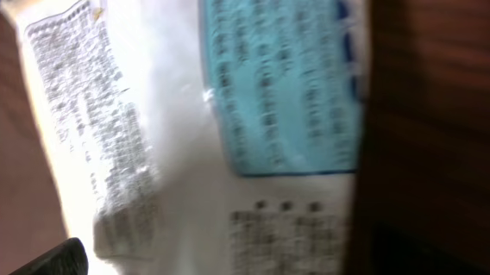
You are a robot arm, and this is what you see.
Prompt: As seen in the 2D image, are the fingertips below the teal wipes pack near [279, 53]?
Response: yes

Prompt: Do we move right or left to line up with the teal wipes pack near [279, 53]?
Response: right

